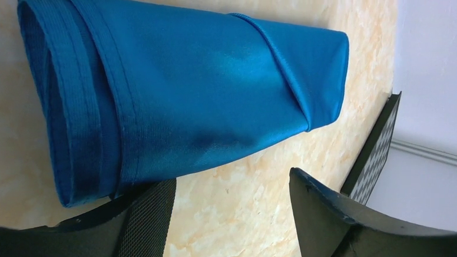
Need the left-right offset of the bright blue napkin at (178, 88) wrt the fingertips.
Left 23 millimeters
